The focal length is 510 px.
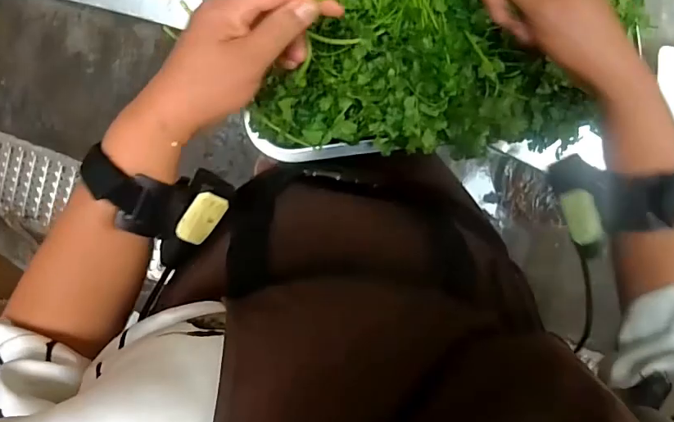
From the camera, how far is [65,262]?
271 millimetres

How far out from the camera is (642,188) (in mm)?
274

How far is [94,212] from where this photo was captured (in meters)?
0.28

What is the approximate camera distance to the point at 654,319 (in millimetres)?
284

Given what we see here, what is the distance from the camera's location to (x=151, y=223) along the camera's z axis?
0.994ft

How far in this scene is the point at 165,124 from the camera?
0.905 ft

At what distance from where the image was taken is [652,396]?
26.4 centimetres
